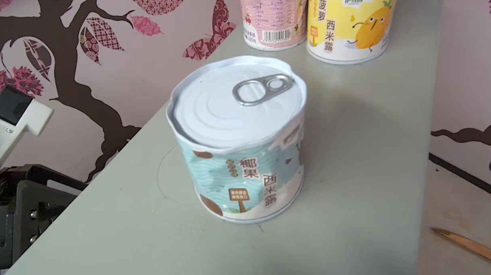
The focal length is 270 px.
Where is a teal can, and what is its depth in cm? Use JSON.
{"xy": [242, 140], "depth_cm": 12.3}
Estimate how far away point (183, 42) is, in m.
0.68
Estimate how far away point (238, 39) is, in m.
0.32
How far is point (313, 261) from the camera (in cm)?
14.1
